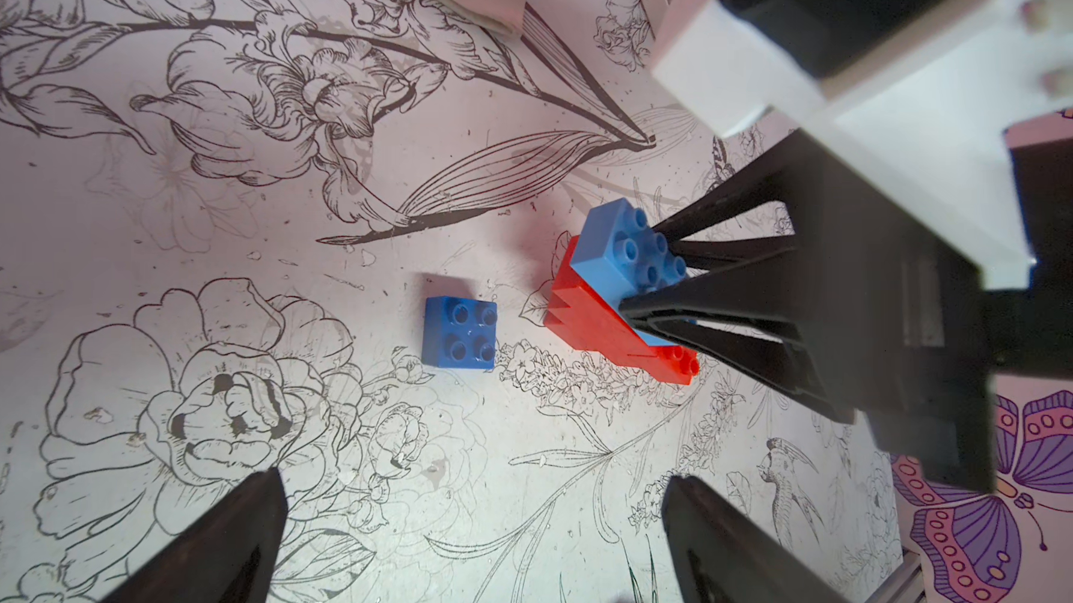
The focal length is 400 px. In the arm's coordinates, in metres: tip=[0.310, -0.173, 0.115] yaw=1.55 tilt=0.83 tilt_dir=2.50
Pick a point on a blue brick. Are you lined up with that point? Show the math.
Blue brick: at (612, 240)
Where the gripper would land, going straight down: (353, 425)
Gap right in the image ≈ 0.079 m
Gap up in the image ≈ 0.073 m
Image right, in the arm's axes = (cos(yaw), sin(yaw)) = (cos(1.55), sin(1.55)) = (0.021, 1.000)
Image up, in the arm's axes = (-sin(yaw), cos(yaw)) = (-1.000, 0.021)
Move = gap right * image right + gap up * image up = 0.079 * (0.021, 1.000) + 0.073 * (-1.000, 0.021) = (-0.071, 0.081) m
New position = tip + move = (0.310, -0.173) + (-0.071, 0.081) = (0.239, -0.092) m
Distance to move = sqrt((-0.071)^2 + 0.081^2) = 0.108 m
Lined up (within 0.02 m)? 0.108 >= 0.02, so no
